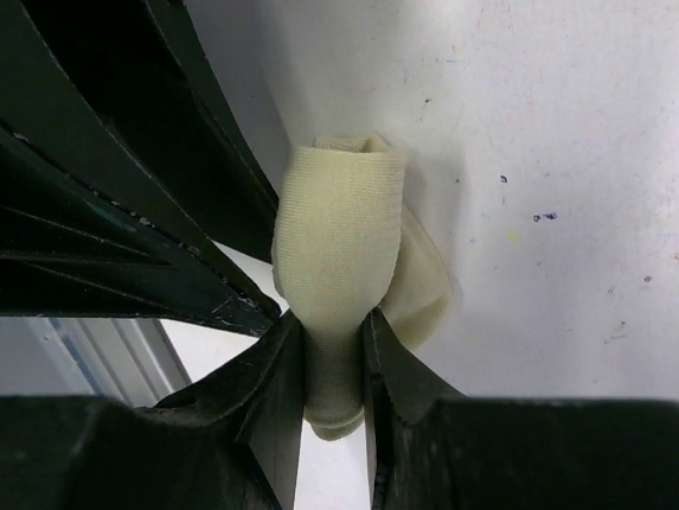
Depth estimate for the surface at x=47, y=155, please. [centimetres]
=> 7.6cm
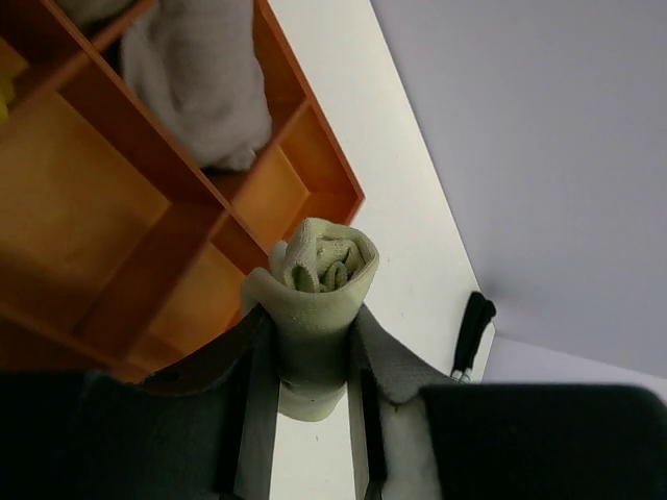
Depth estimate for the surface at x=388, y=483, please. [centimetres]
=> 6.1cm
